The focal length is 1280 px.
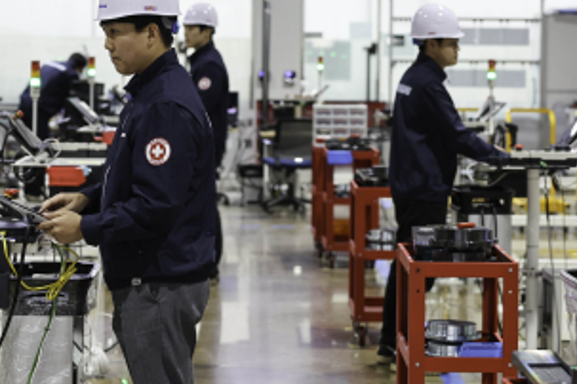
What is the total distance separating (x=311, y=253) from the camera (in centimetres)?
1046

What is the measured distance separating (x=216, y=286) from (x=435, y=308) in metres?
1.76

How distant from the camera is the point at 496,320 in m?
5.09

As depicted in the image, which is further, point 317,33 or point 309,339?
point 317,33

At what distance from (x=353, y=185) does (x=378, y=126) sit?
603 centimetres

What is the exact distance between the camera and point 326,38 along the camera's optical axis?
15294 mm

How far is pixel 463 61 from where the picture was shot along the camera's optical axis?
48.4ft

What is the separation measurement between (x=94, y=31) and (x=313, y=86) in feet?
8.81

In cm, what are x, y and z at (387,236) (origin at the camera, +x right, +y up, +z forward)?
(63, -29, 823)

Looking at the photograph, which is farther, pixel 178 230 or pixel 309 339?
pixel 309 339

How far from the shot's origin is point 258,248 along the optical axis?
35.2ft

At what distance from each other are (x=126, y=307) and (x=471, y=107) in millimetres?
11327

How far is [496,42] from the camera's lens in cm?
1494

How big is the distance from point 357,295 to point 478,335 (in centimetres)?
236

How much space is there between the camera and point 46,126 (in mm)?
9950

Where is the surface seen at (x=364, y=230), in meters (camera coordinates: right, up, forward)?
(0.46, -0.23, 7.70)

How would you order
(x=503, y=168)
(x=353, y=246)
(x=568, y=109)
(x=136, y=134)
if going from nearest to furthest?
(x=136, y=134)
(x=503, y=168)
(x=353, y=246)
(x=568, y=109)

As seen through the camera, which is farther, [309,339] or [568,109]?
[568,109]

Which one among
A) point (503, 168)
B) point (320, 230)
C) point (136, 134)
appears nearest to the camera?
point (136, 134)

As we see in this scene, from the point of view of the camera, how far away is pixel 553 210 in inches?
437

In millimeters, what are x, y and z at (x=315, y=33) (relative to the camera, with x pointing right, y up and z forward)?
(319, 1903, 15274)

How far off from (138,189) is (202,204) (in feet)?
0.80

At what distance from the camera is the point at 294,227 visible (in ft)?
39.7
